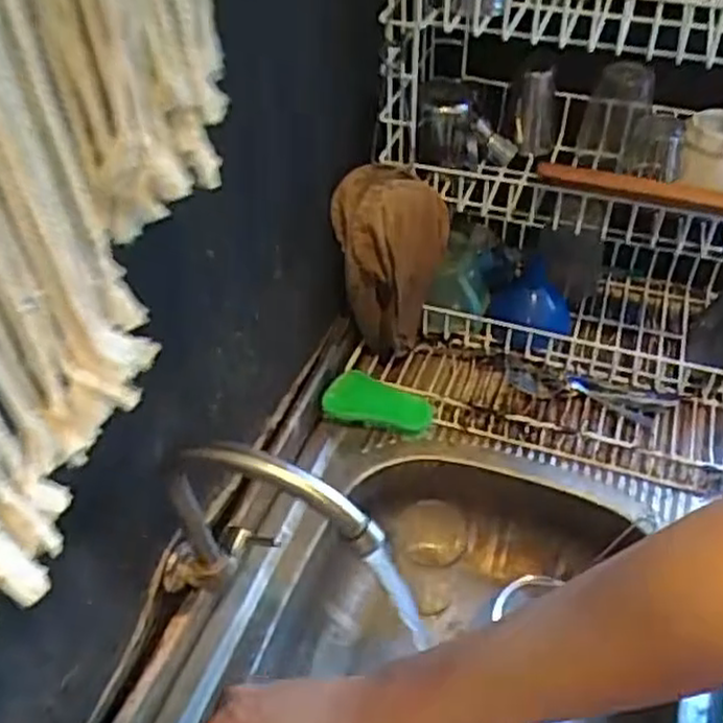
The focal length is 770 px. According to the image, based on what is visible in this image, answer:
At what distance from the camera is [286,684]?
0.425 metres

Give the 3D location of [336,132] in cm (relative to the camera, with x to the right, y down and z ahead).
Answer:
(-3.2, -30.1, 100.0)

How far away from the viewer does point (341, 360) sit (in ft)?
2.936

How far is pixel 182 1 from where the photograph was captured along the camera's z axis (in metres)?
0.342

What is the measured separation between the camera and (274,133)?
3.268 feet

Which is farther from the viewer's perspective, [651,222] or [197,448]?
[651,222]

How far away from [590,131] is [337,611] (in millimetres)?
624

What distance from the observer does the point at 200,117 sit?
0.375 metres

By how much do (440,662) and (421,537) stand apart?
46.5cm

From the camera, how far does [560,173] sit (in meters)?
0.724

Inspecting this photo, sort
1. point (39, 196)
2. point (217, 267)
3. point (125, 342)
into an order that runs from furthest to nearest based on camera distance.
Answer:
point (217, 267), point (125, 342), point (39, 196)

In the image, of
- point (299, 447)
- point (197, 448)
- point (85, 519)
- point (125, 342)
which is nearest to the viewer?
point (125, 342)

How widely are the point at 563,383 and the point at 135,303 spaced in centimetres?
60.5

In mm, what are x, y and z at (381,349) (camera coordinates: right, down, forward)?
(25, -15, 943)

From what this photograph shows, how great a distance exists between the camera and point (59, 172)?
1.092ft

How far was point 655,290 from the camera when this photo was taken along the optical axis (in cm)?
101.0

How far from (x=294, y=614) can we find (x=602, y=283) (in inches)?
23.15

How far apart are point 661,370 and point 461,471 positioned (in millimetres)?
266

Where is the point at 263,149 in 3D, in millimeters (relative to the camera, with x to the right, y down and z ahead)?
(-132, -286, 1033)

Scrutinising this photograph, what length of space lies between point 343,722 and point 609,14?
64.8 cm

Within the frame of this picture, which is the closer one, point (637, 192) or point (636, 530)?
point (637, 192)

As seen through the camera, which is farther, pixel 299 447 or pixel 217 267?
pixel 299 447

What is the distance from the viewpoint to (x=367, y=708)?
1.339 ft
